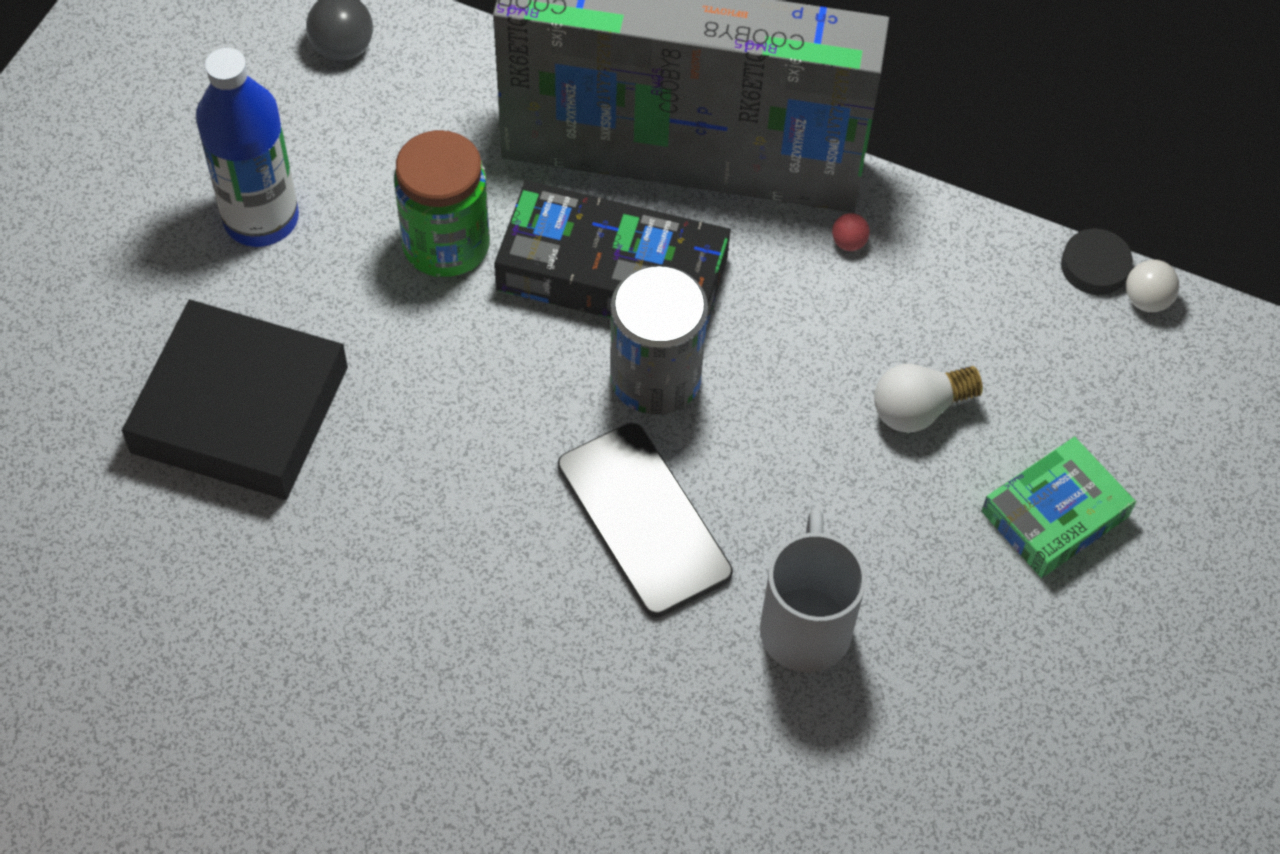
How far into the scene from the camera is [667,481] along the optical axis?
5.373 ft

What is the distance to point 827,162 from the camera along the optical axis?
67.92 inches

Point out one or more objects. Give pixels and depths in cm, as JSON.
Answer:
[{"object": "ball", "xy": [339, 28], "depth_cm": 180.2}, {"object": "bulb", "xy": [922, 394], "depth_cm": 163.2}]

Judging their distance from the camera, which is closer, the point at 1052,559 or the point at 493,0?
the point at 1052,559

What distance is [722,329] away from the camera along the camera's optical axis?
1.718 metres

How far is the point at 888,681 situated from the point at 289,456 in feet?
1.595

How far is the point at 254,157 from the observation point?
1648 millimetres

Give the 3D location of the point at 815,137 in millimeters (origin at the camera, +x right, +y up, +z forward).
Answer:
(142, 235, 1700)

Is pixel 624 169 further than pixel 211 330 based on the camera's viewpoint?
Yes

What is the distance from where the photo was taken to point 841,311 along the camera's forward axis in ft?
5.674

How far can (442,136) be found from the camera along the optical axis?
5.472 feet

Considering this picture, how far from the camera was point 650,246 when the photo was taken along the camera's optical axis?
5.600 feet

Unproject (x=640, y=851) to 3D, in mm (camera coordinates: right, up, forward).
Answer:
(0, -303, 1498)

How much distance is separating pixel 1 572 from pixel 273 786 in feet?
0.913

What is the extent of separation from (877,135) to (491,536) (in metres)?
1.405

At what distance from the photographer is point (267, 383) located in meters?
1.640

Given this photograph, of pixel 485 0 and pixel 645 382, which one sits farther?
pixel 485 0

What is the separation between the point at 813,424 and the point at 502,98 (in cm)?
37.2
